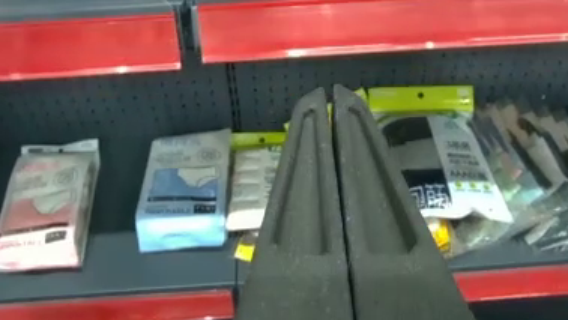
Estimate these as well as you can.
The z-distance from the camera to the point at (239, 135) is 0.761 m.
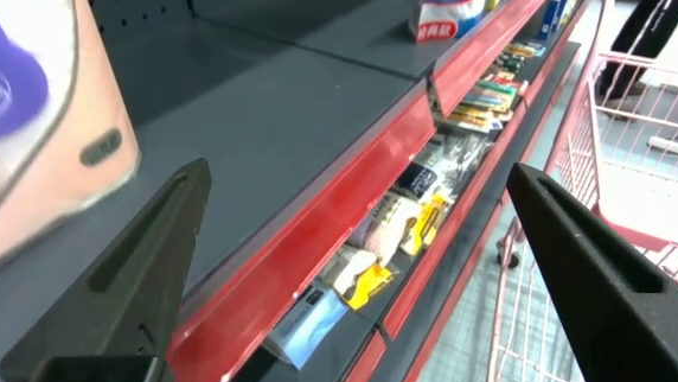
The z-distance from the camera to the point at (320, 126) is 0.278 m.
